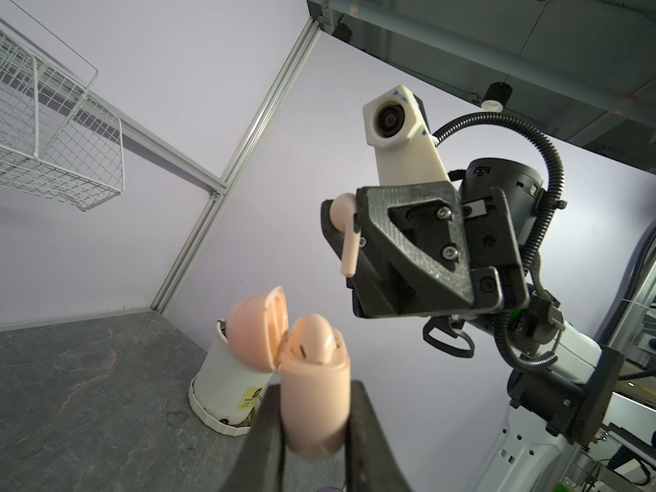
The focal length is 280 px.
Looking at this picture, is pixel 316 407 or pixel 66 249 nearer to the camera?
pixel 316 407

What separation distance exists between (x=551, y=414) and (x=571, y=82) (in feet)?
7.920

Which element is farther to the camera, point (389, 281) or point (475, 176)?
point (475, 176)

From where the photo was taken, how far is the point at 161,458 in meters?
0.400

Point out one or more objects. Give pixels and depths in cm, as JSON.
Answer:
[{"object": "pink charging case", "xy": [314, 384], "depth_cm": 7.2}, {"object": "pink earbud", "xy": [347, 230], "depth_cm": 11.5}]

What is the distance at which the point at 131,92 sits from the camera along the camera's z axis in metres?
0.453

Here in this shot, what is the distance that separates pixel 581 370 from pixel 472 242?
365mm

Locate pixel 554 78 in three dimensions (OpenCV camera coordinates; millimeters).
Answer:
(1537, -1077, 1991)

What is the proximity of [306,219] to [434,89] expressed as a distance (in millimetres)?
501

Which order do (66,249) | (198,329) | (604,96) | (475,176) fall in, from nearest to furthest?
(475,176)
(66,249)
(198,329)
(604,96)

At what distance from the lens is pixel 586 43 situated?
201.3 cm

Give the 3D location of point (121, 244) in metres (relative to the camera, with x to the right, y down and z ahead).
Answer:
(-0.471, -0.003, 0.595)

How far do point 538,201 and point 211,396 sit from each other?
0.573 m

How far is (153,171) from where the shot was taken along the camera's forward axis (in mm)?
584

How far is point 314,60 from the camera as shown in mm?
844

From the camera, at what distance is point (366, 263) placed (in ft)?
0.469

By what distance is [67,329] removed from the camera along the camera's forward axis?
503 mm

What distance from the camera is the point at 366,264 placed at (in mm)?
143
